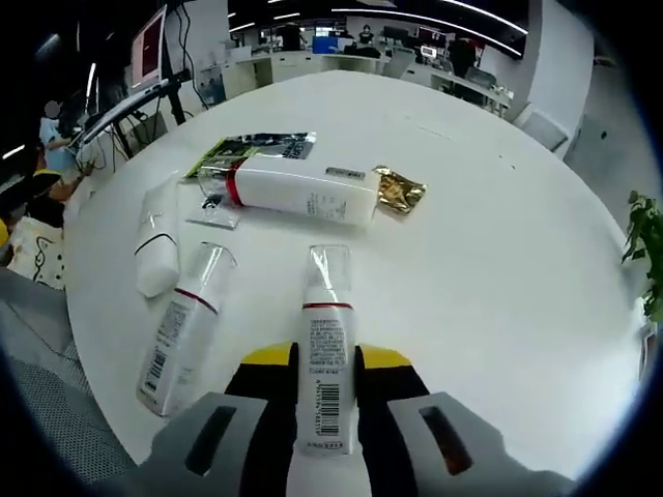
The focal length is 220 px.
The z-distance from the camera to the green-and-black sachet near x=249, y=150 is 25.6 centimeters.
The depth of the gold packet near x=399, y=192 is 20.9 centimeters.
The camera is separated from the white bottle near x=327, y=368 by 8.9 centimeters.
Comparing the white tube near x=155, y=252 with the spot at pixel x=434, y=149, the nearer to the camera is the white tube near x=155, y=252.
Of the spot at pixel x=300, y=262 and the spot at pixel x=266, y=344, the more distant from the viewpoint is the spot at pixel x=300, y=262.
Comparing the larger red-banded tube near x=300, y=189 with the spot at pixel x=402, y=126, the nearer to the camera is the larger red-banded tube near x=300, y=189.
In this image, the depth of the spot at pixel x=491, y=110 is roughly 195.4 centimeters.
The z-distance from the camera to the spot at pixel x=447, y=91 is 221.3 centimeters.
